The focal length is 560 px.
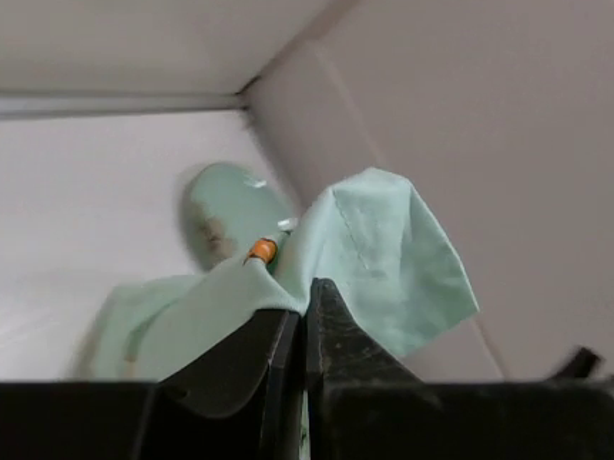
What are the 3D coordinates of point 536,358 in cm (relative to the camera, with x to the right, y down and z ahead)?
(32.6, 18.2, 77.9)

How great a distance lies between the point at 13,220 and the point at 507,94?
1.980ft

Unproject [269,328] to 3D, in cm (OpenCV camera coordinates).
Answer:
(-0.7, 1.8, 10.3)

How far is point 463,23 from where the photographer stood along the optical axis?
0.741m

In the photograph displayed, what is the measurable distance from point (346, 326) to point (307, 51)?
0.823 metres

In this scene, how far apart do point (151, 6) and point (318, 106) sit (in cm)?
35.0

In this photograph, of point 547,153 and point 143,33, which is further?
point 547,153

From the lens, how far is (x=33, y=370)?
1.575ft

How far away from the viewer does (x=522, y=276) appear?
76.8 centimetres

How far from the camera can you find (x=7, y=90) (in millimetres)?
587

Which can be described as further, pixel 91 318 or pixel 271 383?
pixel 91 318

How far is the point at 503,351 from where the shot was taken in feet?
2.631

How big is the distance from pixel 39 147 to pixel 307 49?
17.35 inches

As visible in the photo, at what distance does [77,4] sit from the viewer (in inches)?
20.62

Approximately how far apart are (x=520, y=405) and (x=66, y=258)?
22.74 inches

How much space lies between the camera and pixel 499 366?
0.811 m

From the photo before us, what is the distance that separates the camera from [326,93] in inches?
34.30

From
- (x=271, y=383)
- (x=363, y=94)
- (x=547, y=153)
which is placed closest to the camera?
(x=271, y=383)

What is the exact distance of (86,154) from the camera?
63.5cm

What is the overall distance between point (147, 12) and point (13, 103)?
0.171 metres

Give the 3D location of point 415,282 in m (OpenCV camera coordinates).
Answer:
(0.038, 0.018, 0.192)

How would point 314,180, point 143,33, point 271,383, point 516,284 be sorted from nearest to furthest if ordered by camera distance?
point 271,383
point 143,33
point 516,284
point 314,180

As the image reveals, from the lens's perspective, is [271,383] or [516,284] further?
[516,284]
